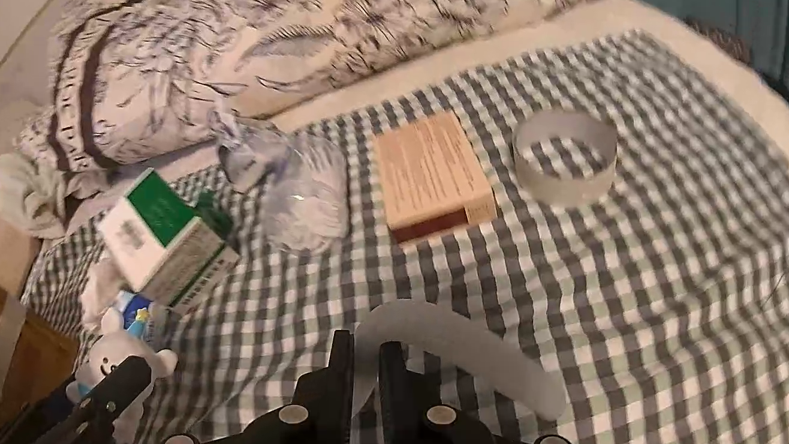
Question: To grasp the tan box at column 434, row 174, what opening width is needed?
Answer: 7.2 centimeters

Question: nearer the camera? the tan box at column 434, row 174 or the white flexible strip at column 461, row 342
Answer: That would be the white flexible strip.

